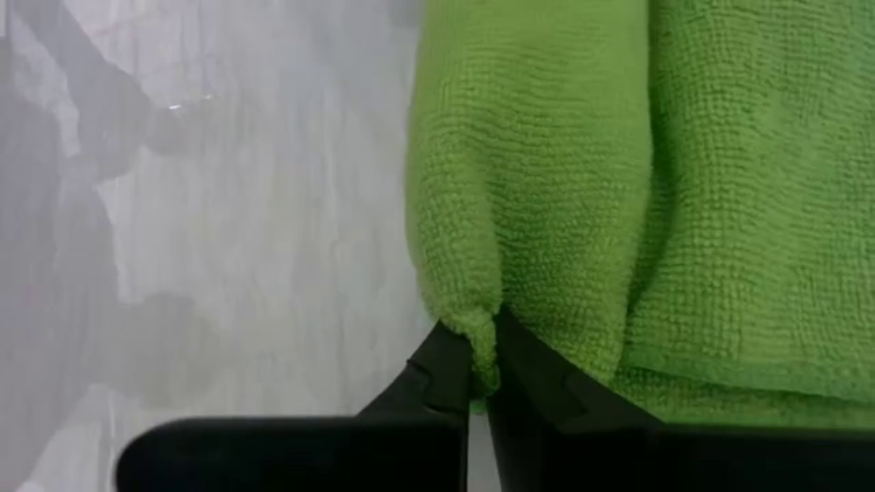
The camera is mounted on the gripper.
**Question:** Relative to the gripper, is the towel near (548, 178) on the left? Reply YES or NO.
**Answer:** NO

